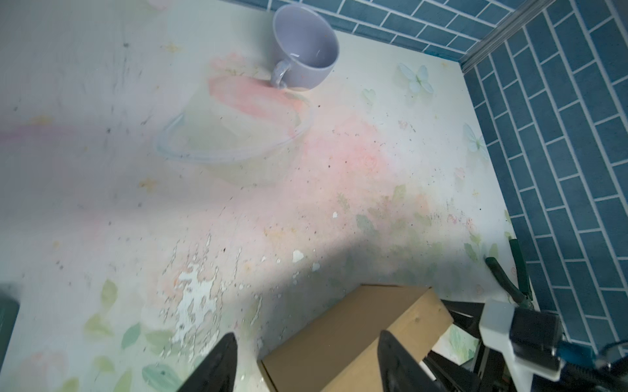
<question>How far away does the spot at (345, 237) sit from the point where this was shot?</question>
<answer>About 400 mm.</answer>
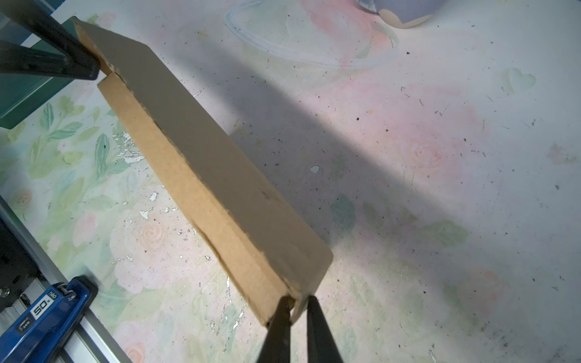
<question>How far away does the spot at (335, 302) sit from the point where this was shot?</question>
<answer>About 235 mm.</answer>
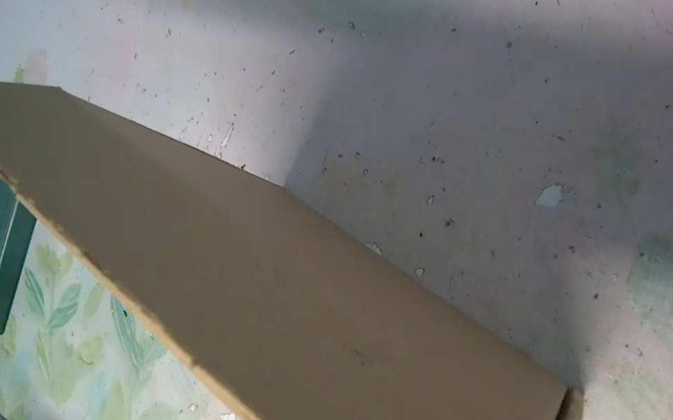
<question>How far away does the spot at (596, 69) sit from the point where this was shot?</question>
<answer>About 220 mm.</answer>
